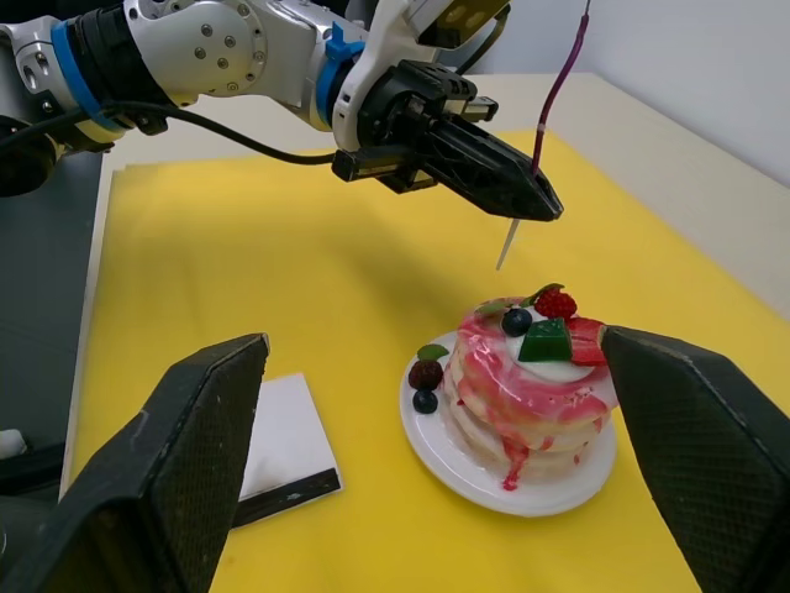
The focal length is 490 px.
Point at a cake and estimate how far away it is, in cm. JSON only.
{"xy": [527, 388], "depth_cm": 20.1}
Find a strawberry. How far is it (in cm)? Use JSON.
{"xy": [585, 330], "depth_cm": 21.2}
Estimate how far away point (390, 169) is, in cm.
23.4
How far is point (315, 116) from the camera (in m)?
0.275
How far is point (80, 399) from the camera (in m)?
0.260
